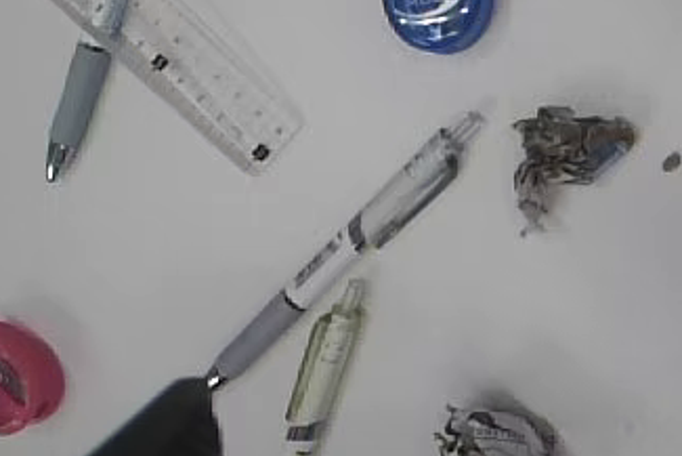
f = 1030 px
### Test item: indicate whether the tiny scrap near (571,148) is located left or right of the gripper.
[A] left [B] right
B

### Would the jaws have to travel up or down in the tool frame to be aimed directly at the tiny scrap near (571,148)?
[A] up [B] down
B

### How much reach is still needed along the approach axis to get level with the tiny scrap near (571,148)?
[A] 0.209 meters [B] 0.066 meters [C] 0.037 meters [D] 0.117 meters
A

